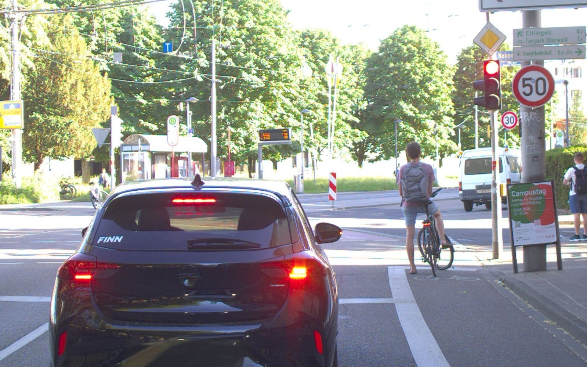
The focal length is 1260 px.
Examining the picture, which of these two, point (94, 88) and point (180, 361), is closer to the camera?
point (180, 361)

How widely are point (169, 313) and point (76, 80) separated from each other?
56.7 metres

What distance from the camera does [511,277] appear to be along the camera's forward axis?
17218mm

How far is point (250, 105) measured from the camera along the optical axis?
2990 inches

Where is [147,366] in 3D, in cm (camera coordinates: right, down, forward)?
(-78, 97, 672)

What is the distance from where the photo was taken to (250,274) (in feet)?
22.8

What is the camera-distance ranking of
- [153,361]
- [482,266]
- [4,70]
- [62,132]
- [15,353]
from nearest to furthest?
[153,361] < [15,353] < [482,266] < [4,70] < [62,132]

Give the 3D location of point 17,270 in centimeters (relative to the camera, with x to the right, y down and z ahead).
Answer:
(-404, 126, 1838)

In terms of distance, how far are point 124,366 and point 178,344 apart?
1.11ft

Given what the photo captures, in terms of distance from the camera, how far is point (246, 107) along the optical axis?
78133 millimetres

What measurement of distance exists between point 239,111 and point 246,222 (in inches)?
2751

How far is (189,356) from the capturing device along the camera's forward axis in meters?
6.88

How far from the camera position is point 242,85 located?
253ft

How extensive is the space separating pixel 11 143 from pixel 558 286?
1890 inches

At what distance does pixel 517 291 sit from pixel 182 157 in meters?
48.6

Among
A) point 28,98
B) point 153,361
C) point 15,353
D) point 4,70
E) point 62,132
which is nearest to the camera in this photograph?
point 153,361

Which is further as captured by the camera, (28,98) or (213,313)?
(28,98)

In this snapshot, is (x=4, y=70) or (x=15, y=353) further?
(x=4, y=70)

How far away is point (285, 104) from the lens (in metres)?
79.5

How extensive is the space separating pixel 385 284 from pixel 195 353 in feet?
31.7

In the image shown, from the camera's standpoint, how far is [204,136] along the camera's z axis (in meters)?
63.1

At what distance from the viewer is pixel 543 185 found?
1527 inches

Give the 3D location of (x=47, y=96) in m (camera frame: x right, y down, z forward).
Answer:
(-12.87, -4.53, 65.77)
